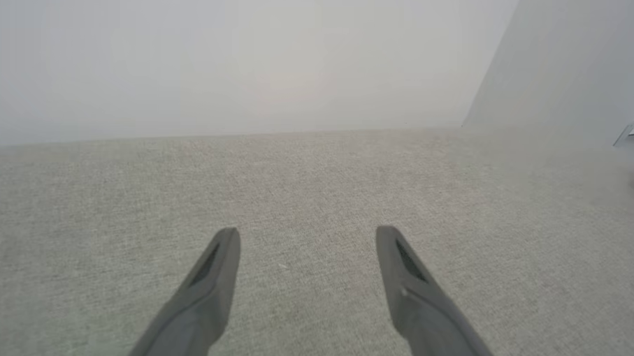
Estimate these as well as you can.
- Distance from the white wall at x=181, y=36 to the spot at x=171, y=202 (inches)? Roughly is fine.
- 10 in.
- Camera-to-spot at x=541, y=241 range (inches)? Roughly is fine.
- 9 in.
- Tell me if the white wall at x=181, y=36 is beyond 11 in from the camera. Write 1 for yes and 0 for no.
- 1
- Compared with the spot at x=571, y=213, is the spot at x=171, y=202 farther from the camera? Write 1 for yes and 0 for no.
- 0
